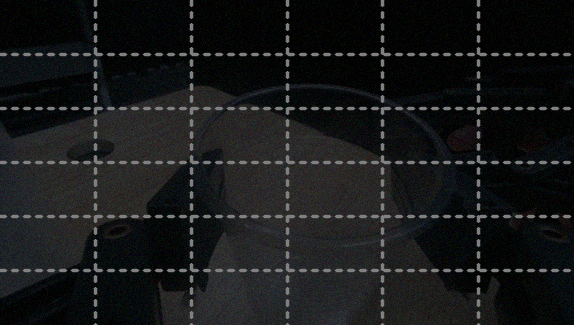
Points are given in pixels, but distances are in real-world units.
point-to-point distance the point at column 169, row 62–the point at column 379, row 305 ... 254.0 cm
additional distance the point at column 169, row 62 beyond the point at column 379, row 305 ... 213.8 cm
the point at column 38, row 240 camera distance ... 8.7 cm
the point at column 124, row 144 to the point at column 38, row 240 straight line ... 31.8 cm
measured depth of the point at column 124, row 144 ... 37.2 cm
